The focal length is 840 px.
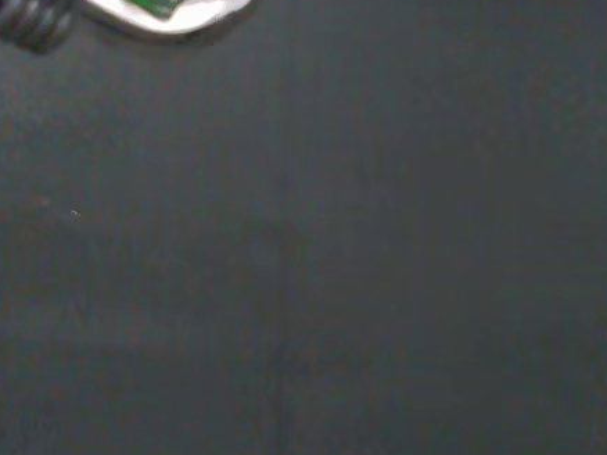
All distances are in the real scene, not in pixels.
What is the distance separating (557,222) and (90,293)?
25.3cm

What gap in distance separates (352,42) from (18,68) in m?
0.178

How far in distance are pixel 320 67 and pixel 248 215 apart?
4.02 inches

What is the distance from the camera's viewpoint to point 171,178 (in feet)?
1.335

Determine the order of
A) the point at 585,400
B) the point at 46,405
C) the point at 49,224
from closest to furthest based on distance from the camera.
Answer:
the point at 46,405
the point at 49,224
the point at 585,400

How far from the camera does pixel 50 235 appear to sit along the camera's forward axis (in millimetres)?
379

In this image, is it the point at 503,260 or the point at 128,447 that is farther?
the point at 503,260

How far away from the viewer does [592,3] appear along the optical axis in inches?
21.45

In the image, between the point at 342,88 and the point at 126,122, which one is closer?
the point at 126,122

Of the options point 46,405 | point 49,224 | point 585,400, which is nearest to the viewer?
point 46,405

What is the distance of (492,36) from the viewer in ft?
1.664

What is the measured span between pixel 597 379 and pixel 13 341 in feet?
0.925

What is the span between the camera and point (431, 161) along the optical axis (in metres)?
0.457

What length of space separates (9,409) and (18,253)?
0.068 m

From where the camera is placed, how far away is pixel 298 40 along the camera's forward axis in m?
0.463

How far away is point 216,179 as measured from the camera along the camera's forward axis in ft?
1.358

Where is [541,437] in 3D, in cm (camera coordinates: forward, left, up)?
(40.8, -11.5, -10.2)

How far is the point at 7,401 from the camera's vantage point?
1.136ft

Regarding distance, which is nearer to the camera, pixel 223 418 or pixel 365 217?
pixel 223 418

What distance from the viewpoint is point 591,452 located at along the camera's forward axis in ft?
1.354

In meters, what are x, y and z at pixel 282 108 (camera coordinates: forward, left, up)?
(0.442, 0.011, 0.062)

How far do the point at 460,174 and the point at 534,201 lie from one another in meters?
0.045

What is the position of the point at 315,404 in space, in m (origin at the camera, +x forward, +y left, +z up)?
(0.382, -0.005, -0.080)
